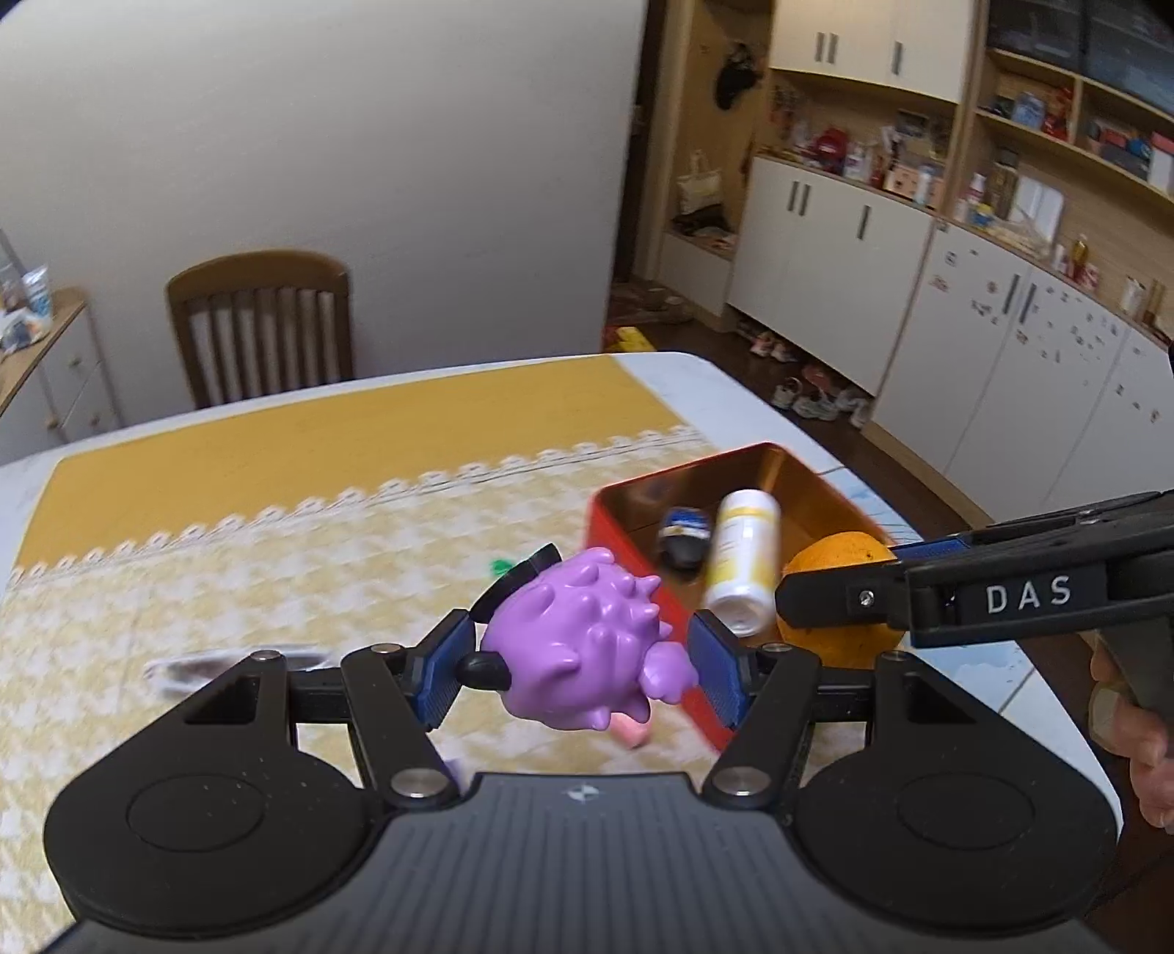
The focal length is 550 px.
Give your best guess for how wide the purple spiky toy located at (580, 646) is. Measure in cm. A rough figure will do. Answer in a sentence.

The purple spiky toy located at (580, 646) measures 4 cm across.

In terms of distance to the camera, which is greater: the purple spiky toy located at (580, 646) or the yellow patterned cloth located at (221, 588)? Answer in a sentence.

Between the yellow patterned cloth located at (221, 588) and the purple spiky toy located at (580, 646), the one that lies farther from the camera is the yellow patterned cloth.

